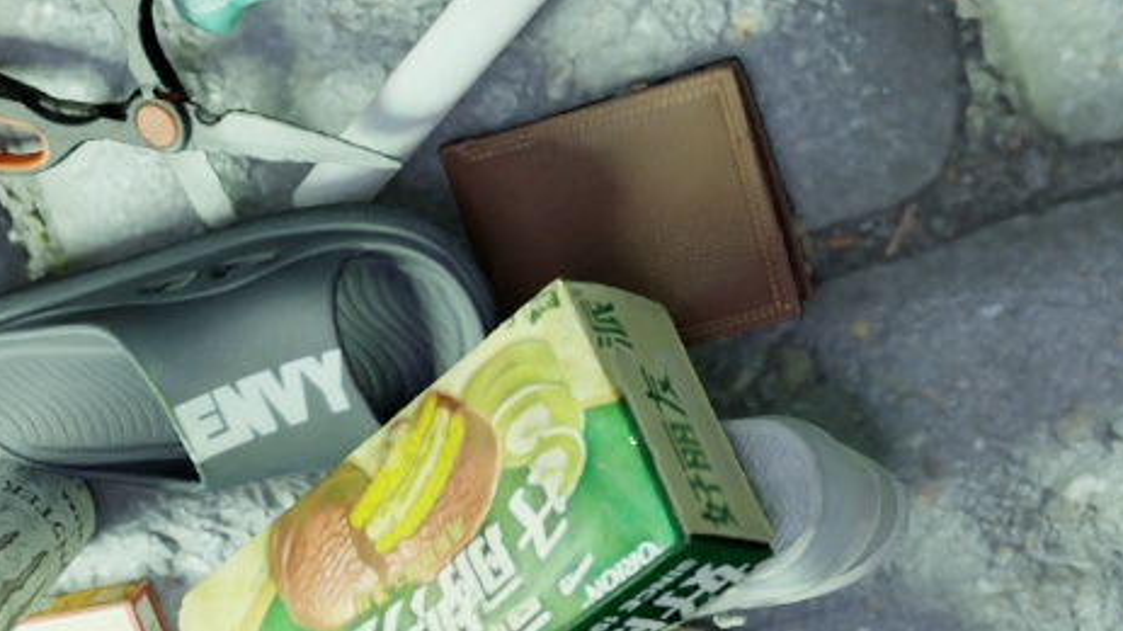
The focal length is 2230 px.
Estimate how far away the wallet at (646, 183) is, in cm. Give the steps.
Endpoints: (480, 268), (781, 180)
Real size ≈ 12.0 cm
Apparent size = √((781 − 480)² + (268 − 180)²) = 314 px
Depth = focal length × real size / apparent size = 2230 × 12.0 / 314 = 85.2 cm
